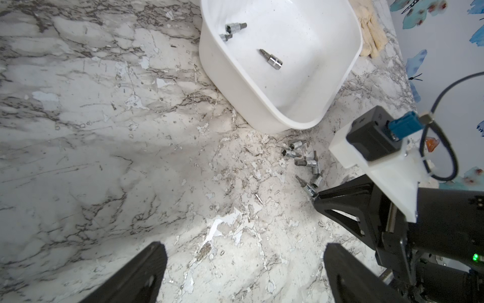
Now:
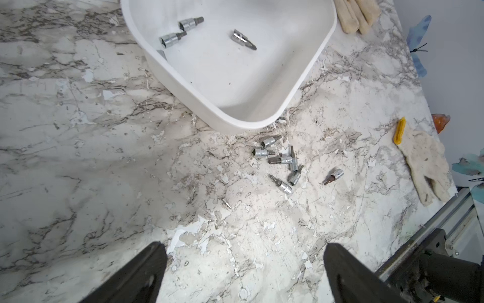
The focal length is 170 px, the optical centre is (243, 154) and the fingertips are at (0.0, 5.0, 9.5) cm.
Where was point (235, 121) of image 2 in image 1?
[282, 117]
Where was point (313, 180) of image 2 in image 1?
[330, 184]
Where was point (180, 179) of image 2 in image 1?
[220, 171]
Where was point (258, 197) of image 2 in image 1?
[285, 196]
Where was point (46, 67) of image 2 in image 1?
[108, 49]
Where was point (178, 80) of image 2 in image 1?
[237, 69]
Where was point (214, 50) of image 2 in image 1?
[254, 55]
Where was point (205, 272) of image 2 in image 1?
[238, 263]
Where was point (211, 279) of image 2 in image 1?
[243, 270]
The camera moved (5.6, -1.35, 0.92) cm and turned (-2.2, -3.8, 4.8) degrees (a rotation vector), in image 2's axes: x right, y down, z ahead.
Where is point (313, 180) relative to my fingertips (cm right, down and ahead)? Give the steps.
Match in image 1: (330, 184)
Lens distortion: small
Without the rotation = (330, 184) rotated by (2.2, 3.8, -4.8) degrees = (346, 170)
Shift in x = 346 - 313 = 33 px
Pixels from centre = 346 - 243 = 103 px
Depth = (focal length × move right - pixels from centre × move ahead) / shift = (170 × 5.6 - 103 × 0.92) / 33 = (952 - 94.76) / 33 = 857.24 / 33 = 26.0 cm
Right of the camera ≈ 10.6 cm
Down from the camera ≈ 3.7 cm
From the fingertips = (right, down, depth) - fingertips = (10.6, 3.7, 26.0) - (0.0, 5.0, 9.5) = (10.6, -1.3, 16.5) cm
If I closed now, would that point be between the fingertips? no
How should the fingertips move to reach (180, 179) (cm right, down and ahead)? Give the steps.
Match in image 1: (220, 171)
Lens distortion: small
Without the rotation = (220, 171) rotated by (2.2, 3.8, -4.8) degrees = (233, 166)
Shift in x = 233 - 180 = 53 px
Pixels from centre = 233 - 243 = -10 px
Depth = (focal length × move right - pixels from centre × move ahead) / shift = (170 × 5.6 - (-10) × 0.92) / 53 = (952 - (-9.2)) / 53 = 961.2 / 53 = 18.1 cm
Right of the camera ≈ -6.8 cm
Down from the camera ≈ 2.5 cm
From the fingertips = (right, down, depth) - fingertips = (-6.8, 2.5, 18.1) - (0.0, 5.0, 9.5) = (-6.8, -2.5, 8.6) cm
If I closed now, would that point be between the fingertips? no
